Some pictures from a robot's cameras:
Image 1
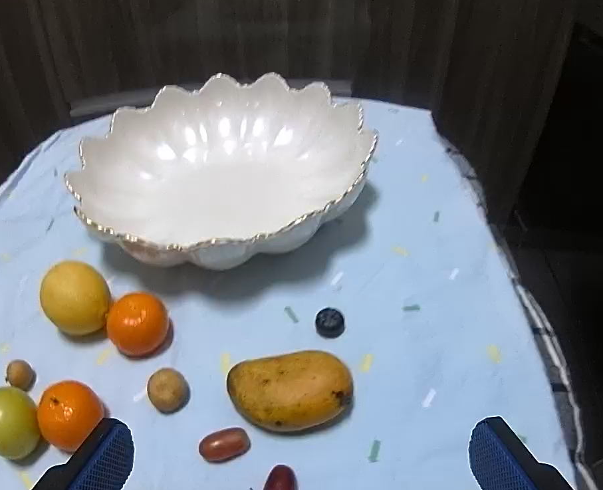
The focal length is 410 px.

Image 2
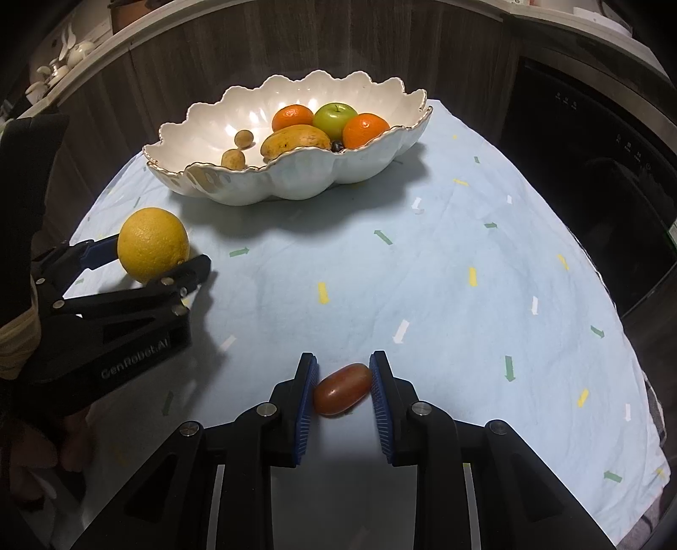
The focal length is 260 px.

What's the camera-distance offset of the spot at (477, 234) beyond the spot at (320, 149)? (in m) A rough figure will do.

Approx. 0.05 meters

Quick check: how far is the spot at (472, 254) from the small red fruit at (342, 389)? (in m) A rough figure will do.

Approx. 0.13 meters

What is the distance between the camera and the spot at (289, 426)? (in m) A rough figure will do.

Approx. 0.07 meters

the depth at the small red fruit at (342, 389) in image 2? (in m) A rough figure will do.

Approx. 0.11 meters

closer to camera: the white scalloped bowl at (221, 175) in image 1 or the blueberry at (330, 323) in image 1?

The blueberry

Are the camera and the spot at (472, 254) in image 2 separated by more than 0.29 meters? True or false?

False

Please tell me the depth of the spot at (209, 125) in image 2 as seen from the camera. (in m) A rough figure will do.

Approx. 0.25 meters

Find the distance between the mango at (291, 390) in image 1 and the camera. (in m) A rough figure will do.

Approx. 0.22 meters

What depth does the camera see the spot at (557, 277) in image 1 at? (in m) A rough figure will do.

Approx. 0.71 meters

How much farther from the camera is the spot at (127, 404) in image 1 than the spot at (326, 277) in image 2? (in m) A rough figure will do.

0.08 meters

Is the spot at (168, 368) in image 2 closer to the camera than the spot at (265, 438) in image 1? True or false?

True

